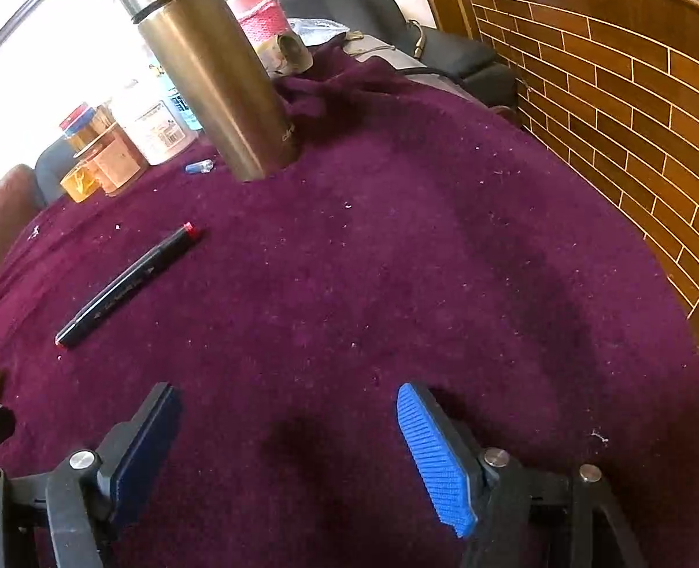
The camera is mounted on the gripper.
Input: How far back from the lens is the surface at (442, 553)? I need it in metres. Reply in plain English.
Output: The distance between the lens and the surface at (442, 553) is 0.086 metres.
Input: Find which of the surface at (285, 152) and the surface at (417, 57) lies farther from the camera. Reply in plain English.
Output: In terms of distance to the camera, between the surface at (285, 152) and the surface at (417, 57) the larger belongs to the surface at (417, 57).
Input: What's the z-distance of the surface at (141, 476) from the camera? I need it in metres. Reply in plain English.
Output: The surface at (141, 476) appears at a camera distance of 0.069 metres.
